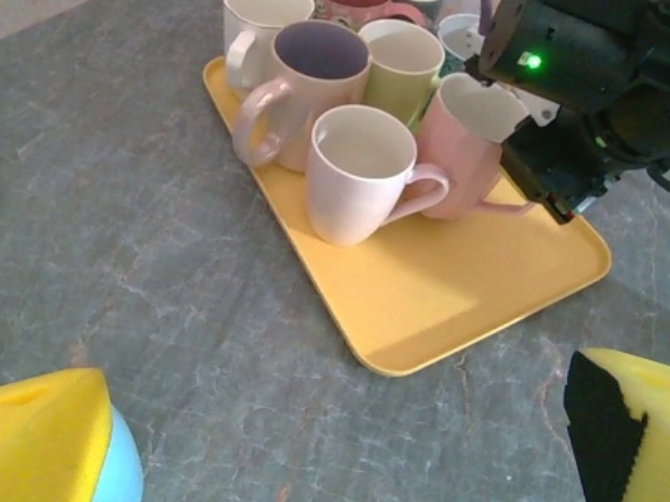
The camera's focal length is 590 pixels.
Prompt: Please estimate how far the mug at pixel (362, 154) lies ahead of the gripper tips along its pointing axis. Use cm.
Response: 37.5 centimeters.

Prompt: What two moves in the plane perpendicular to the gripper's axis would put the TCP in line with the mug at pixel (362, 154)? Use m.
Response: 0.022 meters to the right; 0.134 meters down.

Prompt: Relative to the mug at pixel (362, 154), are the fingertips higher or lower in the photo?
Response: Lower.

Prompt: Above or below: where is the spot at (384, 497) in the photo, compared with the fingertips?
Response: Below.

